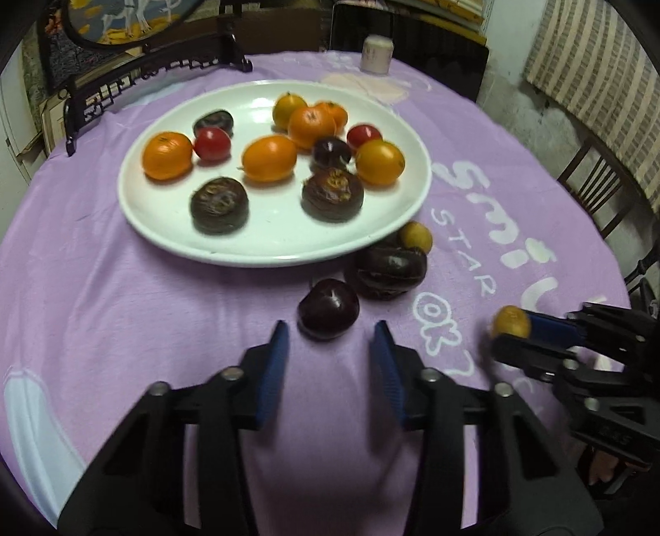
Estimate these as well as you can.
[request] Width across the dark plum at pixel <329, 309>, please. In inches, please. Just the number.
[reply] 1.0
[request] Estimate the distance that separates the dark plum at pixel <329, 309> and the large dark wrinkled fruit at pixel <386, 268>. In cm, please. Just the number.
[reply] 3.5
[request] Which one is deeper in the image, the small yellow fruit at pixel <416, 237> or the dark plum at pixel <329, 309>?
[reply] small yellow fruit
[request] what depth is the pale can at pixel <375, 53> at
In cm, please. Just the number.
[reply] 38.6
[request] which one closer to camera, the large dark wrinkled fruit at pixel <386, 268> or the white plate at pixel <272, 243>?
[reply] large dark wrinkled fruit
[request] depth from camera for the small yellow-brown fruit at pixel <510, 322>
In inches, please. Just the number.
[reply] 4.3
